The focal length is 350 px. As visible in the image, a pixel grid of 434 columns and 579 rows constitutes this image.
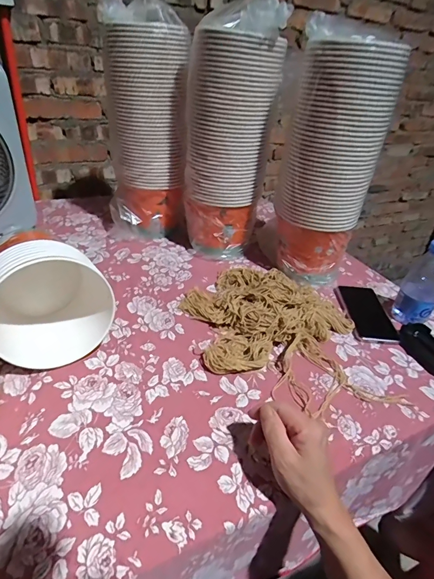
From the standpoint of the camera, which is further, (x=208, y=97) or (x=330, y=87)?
(x=208, y=97)

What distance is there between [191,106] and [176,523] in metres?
0.69

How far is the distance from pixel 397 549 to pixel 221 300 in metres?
0.86

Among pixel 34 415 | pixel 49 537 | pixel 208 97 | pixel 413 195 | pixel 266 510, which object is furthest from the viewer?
pixel 413 195

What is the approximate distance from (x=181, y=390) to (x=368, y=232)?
5.777 ft

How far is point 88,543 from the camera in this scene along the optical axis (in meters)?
0.34

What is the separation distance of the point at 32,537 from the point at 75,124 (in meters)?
1.09

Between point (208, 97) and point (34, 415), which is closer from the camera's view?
point (34, 415)

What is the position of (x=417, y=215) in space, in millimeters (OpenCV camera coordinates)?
(1205, -446, 2094)

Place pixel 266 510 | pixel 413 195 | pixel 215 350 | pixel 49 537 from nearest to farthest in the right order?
pixel 49 537
pixel 266 510
pixel 215 350
pixel 413 195

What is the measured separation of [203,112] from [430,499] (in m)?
0.99

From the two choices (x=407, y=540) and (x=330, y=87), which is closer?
(x=330, y=87)

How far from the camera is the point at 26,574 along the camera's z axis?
312mm

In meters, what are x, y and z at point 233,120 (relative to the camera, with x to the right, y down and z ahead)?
(0.032, -0.326, 0.674)

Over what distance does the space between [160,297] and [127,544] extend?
411 millimetres

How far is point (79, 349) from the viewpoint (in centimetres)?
54.0

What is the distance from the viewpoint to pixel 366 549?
1.143 feet

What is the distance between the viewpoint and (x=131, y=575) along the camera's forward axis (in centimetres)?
32.0

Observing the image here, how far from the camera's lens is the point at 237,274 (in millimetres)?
706

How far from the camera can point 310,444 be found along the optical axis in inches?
14.04

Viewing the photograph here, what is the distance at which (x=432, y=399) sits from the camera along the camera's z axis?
51.5 centimetres

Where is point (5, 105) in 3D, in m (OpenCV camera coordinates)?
(-0.442, -0.384, 0.727)

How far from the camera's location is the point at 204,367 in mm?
530
